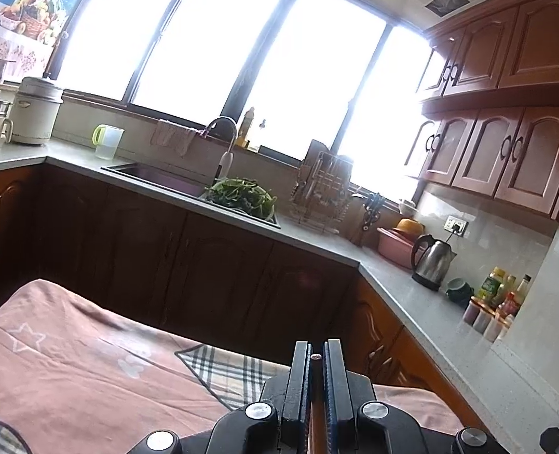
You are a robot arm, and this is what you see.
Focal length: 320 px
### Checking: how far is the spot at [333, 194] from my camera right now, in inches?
Roughly 63.4 inches

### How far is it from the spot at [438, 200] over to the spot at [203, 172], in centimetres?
Roughly 139.3 centimetres

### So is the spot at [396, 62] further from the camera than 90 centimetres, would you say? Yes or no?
Yes

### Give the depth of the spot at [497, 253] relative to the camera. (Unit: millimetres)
Roughly 1196 millimetres

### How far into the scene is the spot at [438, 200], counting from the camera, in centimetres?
Roughly 181.0 centimetres

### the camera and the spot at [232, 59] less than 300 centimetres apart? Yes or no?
Yes

